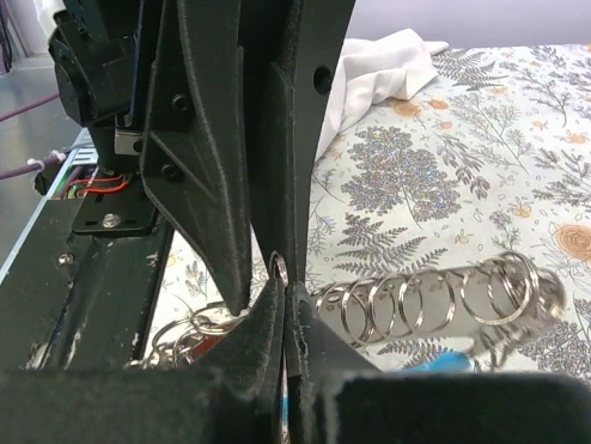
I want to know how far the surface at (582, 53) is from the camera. 623 millimetres.
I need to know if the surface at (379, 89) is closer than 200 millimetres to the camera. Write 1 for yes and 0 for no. 0
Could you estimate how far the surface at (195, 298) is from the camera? 346 millimetres.
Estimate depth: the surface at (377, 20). 670 millimetres.
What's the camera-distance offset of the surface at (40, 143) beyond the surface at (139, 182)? 76 millimetres.
